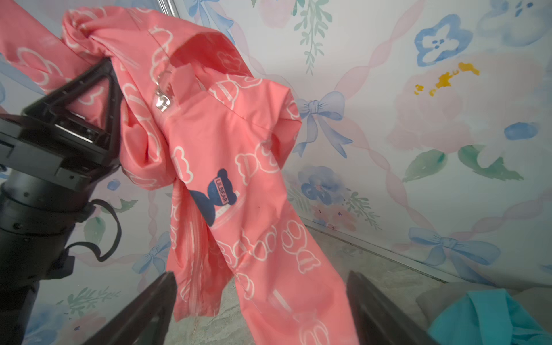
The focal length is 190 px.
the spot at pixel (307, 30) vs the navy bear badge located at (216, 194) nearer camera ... The navy bear badge located at (216, 194)
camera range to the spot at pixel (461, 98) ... 0.301m
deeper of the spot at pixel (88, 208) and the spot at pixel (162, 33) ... The spot at pixel (88, 208)
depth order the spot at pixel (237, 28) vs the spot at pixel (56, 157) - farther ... The spot at pixel (237, 28)
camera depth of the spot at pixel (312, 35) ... 0.385m
